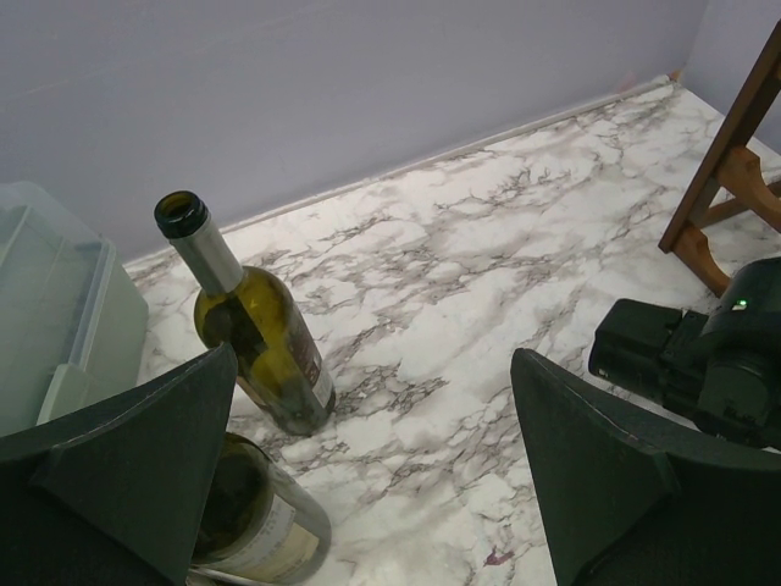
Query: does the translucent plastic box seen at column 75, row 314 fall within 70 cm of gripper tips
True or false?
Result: true
